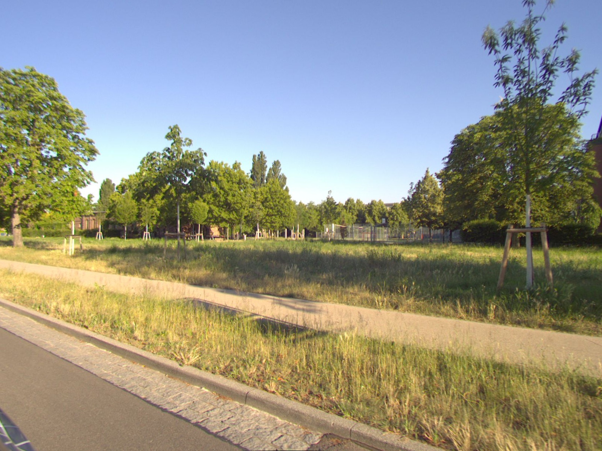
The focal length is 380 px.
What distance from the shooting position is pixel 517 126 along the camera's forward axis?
6728 mm

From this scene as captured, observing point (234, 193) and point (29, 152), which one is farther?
point (234, 193)

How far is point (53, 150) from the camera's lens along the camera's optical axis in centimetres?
2433

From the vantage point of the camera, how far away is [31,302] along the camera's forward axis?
782cm

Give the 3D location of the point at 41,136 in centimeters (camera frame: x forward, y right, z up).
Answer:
(2462, -1745, 583)

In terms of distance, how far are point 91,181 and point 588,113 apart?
28977 millimetres

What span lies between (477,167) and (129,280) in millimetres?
24195

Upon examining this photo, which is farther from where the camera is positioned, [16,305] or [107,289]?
[107,289]

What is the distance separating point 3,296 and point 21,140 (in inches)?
743

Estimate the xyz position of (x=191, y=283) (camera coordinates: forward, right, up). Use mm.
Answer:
(10144, -2988, -1539)

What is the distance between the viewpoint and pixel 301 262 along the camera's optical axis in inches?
557

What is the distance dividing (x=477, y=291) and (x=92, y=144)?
2765 cm

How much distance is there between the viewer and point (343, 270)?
503 inches

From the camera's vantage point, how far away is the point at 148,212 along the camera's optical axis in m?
50.2

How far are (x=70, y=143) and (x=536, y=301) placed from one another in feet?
105

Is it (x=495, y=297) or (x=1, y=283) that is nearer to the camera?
(x=495, y=297)

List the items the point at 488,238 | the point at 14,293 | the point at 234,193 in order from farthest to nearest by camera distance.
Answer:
the point at 234,193, the point at 488,238, the point at 14,293

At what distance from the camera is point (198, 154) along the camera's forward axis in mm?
13950

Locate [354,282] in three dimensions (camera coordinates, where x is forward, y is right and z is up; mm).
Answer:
(10417, 1482, -1521)

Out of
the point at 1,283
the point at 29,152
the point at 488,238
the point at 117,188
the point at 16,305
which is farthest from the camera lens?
the point at 117,188

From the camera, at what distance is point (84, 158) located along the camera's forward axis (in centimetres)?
2888

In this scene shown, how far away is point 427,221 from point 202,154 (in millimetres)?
35670

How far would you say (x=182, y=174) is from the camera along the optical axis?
14.3 m
